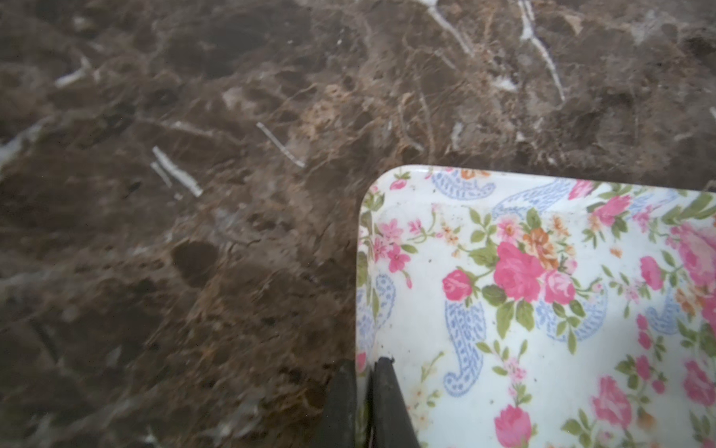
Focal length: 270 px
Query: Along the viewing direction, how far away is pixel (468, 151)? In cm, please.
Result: Its depth is about 13.4 cm.
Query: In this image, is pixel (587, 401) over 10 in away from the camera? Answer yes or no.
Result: No
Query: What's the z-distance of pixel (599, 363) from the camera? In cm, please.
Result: Close to 11.4 cm.
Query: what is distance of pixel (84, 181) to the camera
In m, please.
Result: About 0.102 m from the camera.
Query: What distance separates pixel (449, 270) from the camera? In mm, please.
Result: I'd estimate 113 mm.
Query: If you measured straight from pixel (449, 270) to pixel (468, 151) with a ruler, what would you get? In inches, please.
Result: About 2.3 in apart.
